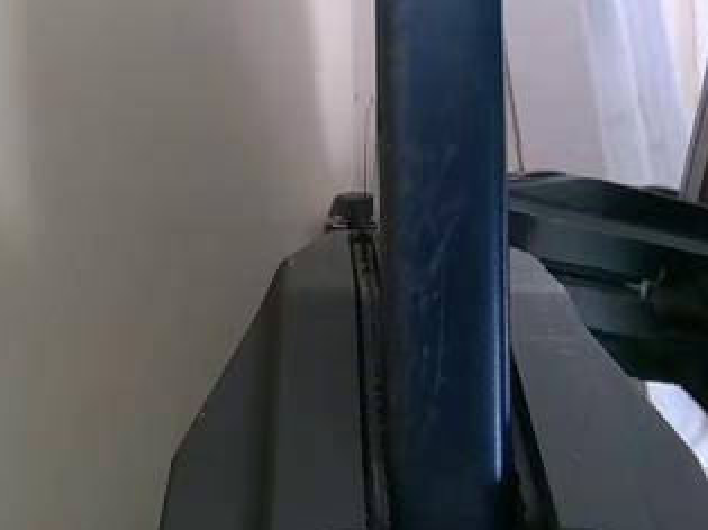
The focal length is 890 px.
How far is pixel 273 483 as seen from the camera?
63 millimetres

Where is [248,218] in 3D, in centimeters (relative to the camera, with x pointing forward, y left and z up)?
(12.9, 1.5, 0.7)

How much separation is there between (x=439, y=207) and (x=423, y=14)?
0.046 feet

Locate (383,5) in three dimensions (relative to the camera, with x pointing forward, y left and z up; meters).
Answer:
(0.064, -0.002, 0.019)

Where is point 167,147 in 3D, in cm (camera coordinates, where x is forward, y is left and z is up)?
(11.6, 2.5, 1.6)

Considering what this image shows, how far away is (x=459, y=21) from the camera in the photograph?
6.3 cm

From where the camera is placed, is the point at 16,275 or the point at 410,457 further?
the point at 16,275

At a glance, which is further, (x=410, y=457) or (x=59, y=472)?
(x=59, y=472)

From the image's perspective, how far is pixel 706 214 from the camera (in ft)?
0.508

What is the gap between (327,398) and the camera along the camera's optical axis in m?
0.069

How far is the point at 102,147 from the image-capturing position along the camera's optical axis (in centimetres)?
10.6

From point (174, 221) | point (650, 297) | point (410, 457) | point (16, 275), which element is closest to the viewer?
point (410, 457)

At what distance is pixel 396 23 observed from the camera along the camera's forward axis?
0.207ft

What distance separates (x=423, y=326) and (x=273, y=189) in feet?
0.250

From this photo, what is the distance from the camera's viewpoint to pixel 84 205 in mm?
103

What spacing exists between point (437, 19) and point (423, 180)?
0.47 inches

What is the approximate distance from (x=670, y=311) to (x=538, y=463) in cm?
10.1

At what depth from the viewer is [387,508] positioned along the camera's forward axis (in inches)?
2.49

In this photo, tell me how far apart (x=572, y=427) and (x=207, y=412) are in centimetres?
2.8

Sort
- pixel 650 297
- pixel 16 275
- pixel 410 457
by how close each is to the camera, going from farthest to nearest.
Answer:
pixel 650 297
pixel 16 275
pixel 410 457

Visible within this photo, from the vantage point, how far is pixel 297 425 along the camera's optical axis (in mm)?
67

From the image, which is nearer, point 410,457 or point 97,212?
point 410,457
